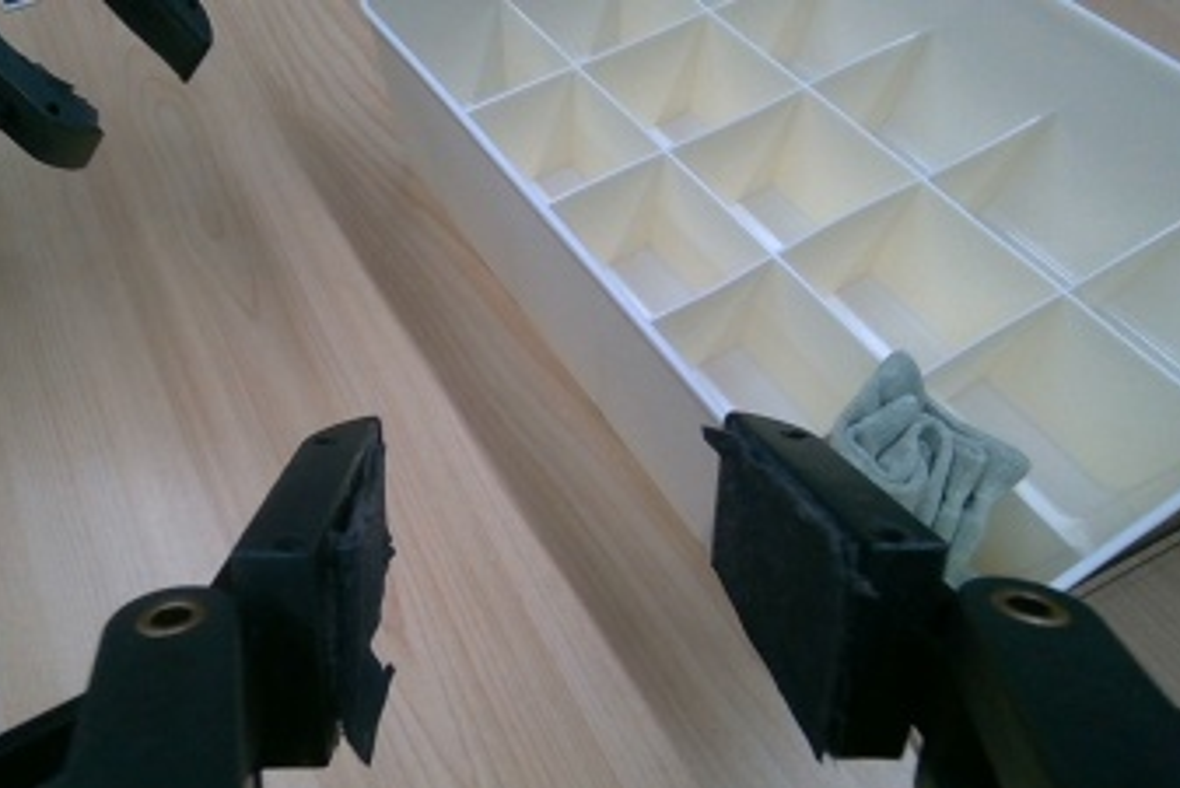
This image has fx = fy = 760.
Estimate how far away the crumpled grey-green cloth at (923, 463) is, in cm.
18.7
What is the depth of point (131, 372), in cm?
29.5
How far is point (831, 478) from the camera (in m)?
0.08
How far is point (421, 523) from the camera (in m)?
0.26
